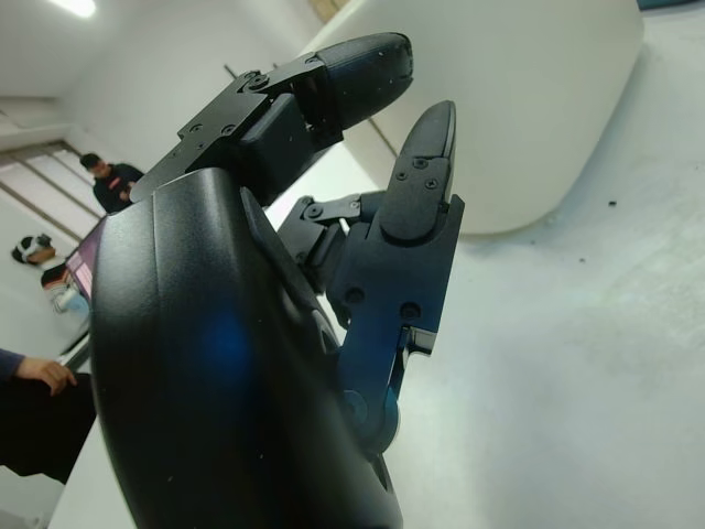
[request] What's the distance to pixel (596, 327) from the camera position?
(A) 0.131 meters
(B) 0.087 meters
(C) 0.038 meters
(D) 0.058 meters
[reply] A
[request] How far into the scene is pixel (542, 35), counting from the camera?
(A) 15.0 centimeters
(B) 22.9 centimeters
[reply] A
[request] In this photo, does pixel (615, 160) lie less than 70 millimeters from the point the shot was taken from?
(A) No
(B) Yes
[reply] A
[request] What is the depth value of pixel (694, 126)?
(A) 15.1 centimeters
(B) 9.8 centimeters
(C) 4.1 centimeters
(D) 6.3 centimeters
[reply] A
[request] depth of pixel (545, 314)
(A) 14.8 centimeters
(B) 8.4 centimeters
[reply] A
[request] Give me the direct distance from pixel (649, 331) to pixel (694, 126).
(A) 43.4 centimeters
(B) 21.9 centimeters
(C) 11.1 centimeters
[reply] C
